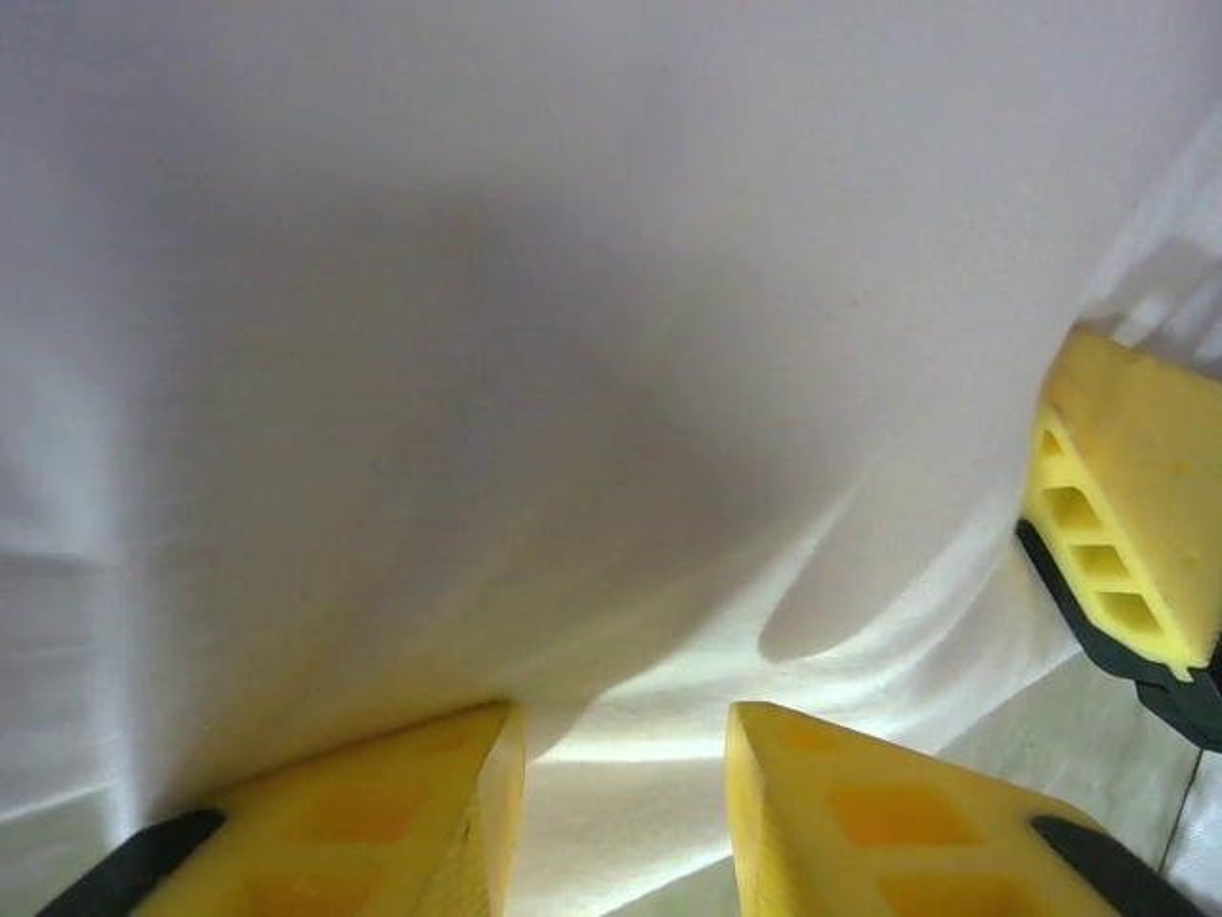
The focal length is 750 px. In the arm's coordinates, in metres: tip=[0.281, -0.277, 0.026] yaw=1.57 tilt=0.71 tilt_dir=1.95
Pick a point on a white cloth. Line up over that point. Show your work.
White cloth: pixel (566, 358)
Going straight down, the gripper lands at: (595, 674)
Offset right in the picture ≈ -0.006 m
Offset up in the picture ≈ 0.042 m
Picture right, in the arm's axes = (cos(yaw), sin(yaw)) = (cos(1.57), sin(1.57)) = (0.001, 1.000)
Picture up, in the arm's axes = (-sin(yaw), cos(yaw)) = (-1.000, 0.001)
Move = offset right × picture right + offset up × picture up = -0.006 × (0.001, 1.000) + 0.042 × (-1.000, 0.001) = (-0.042, -0.006) m
Target = tip + move = (0.281, -0.277) + (-0.042, -0.006) = (0.239, -0.283) m
Distance to move = √((-0.042)² + (-0.006)²) = 0.042 m
Lined up before the move (within 0.02 m)? 0.042 ≥ 0.02, so no
